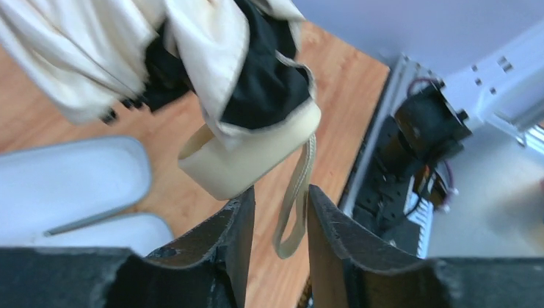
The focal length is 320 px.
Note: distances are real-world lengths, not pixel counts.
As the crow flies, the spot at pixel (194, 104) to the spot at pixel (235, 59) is 40 cm.
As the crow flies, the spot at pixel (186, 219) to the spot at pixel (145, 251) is 5 cm.
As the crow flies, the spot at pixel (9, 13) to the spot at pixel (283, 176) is 37 cm.
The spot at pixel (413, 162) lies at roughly 44 cm from the camera.
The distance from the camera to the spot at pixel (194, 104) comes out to 46 cm.
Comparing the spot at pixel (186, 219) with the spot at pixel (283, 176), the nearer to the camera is the spot at pixel (186, 219).
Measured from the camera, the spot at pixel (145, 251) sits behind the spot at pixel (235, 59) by 26 cm.
